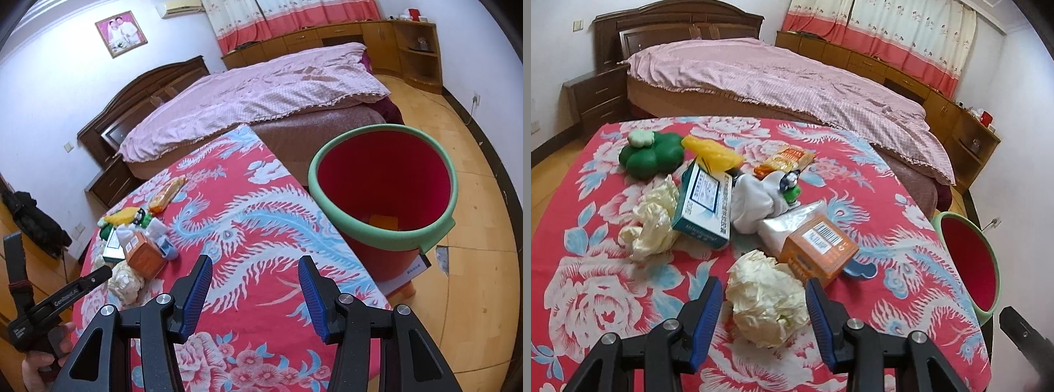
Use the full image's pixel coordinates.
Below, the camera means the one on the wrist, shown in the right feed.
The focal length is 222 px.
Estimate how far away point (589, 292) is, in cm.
14.4
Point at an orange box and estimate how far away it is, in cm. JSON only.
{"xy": [819, 250], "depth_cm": 15.5}
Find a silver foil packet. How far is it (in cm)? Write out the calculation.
Position in the image: (791, 218)
Edge pixels: (763, 243), (812, 202)
Size in pixels = √((812 − 763)² + (243 − 202)²) = 64 px
True size ≈ 6.1 cm
Distance from the camera = focal length × true size ÷ size in pixels = 222 × 6.1 ÷ 64 = 21.2 cm
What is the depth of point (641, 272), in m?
0.17
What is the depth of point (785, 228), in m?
0.19
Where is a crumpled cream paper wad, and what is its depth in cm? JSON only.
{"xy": [769, 300], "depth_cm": 13.0}
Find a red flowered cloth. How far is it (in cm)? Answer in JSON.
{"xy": [600, 311], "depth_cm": 13.8}
